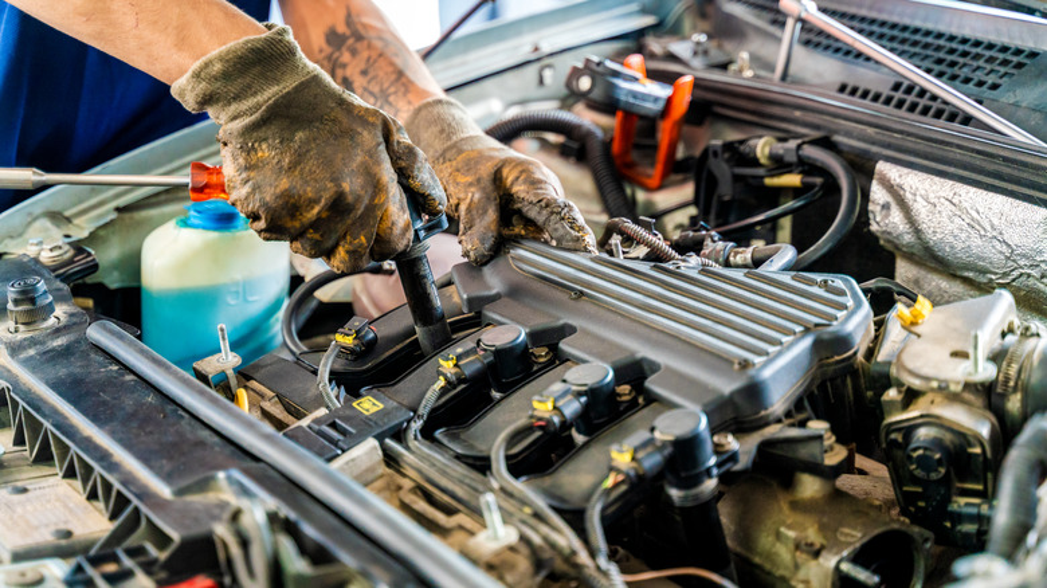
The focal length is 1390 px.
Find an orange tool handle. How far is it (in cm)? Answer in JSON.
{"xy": [665, 137], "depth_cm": 167.3}
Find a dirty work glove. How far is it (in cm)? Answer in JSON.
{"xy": [308, 153], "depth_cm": 113.6}
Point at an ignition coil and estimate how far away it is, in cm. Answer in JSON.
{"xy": [683, 479], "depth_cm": 97.0}
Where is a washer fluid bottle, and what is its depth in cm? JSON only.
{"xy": [212, 286], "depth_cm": 143.6}
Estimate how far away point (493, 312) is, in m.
1.188
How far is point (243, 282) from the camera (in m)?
1.454
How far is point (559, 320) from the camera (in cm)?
114.8
